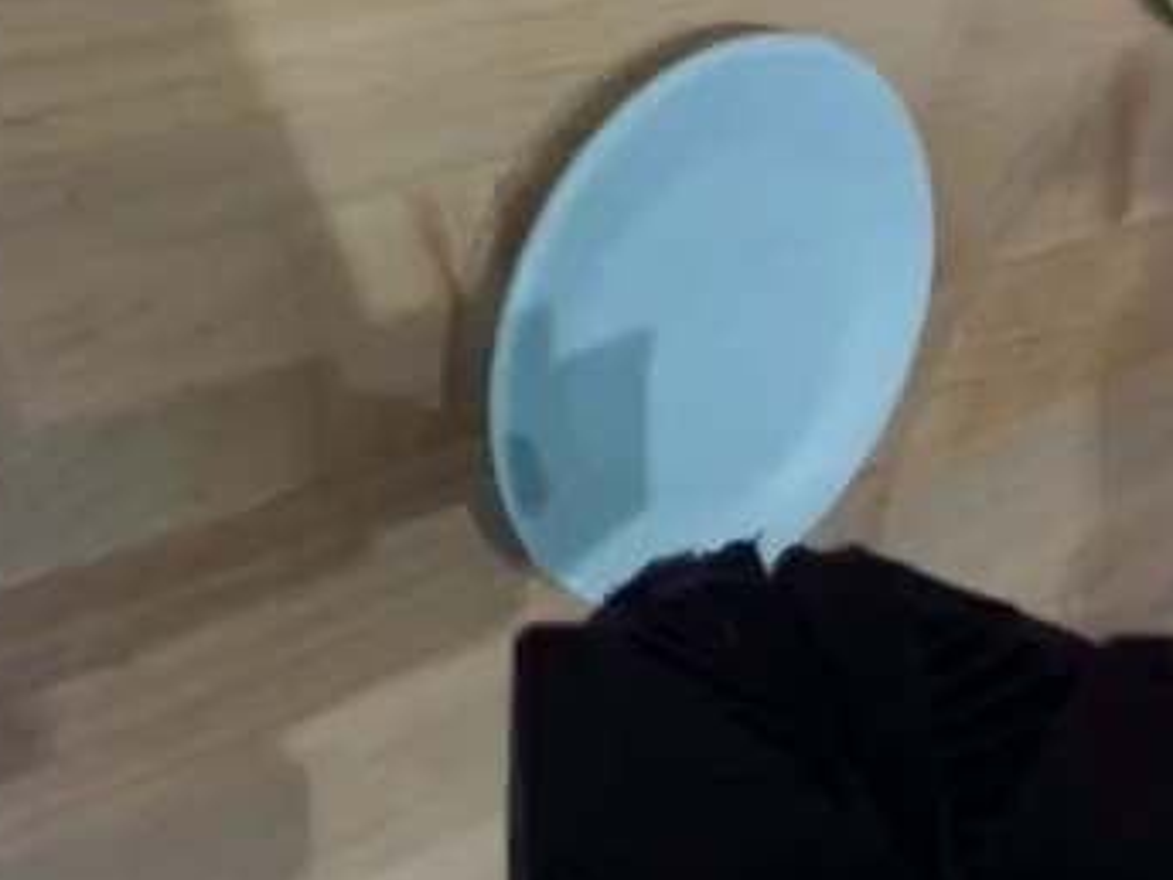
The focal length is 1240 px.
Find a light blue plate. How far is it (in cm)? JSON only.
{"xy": [724, 267], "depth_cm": 23.7}
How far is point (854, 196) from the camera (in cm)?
24.8
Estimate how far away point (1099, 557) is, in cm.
38.8
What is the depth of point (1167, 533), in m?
0.410
